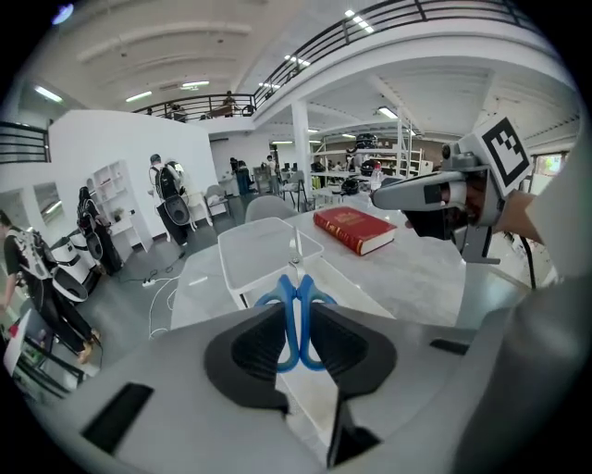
**Which of the point at <342, 176> and the point at <240, 282> is at the greater distance from the camera?**
point at <342, 176>

**Q: distance between the point at <362, 310> and the point at <342, 176>, in centimetres? Number only.**
261.4

**Which is at a greater distance from the camera, the point at <362, 310> or the point at <313, 141>?**
point at <313, 141>

**Which is further off, the point at <375, 318> or the point at <390, 307>?**
point at <390, 307>

**i need the depth for the point at <349, 153>
Give it in centimetres. Number only.**
202.8

**How far from the point at <390, 307> is the point at <313, 141>, in centimetres? Number only.**
512.7

**Checking: how far is the point at <240, 282> from the point at <349, 153>, in centimetres? Number only.**
251.9

